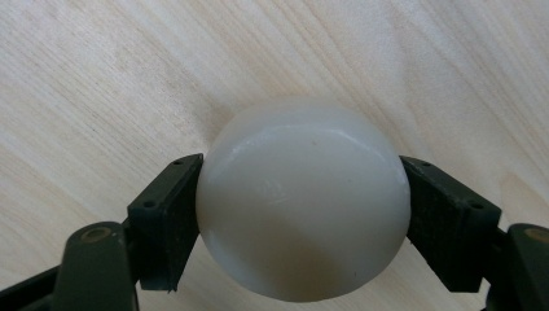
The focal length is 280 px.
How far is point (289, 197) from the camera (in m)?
0.072
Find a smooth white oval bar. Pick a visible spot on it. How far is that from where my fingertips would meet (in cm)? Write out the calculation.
Where the fingertips would meet: at (296, 171), depth ≈ 11.2 cm
Smooth white oval bar: at (303, 191), depth ≈ 7.1 cm
Ahead = object depth - fingertip depth = 7.1 - 11.2 = -4.1 cm
Right of the fingertips ≈ -0.1 cm
Down from the fingertips ≈ 0.3 cm
Straight-line distance = sqrt(ahead^2 + right^2 + down^2) = sqrt((-4.1)^2 + (-0.1)^2 + 0.3^2) = 4.1 cm
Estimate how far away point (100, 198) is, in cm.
12.9
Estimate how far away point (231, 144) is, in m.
0.072
